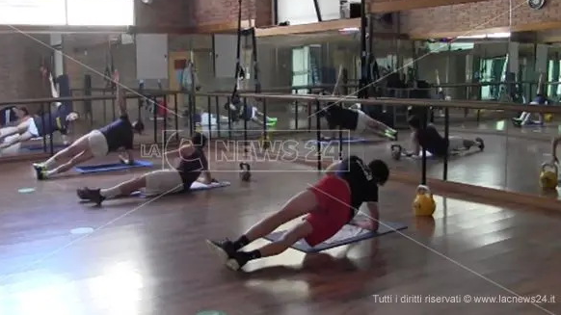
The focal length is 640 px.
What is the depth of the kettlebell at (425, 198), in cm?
478.9
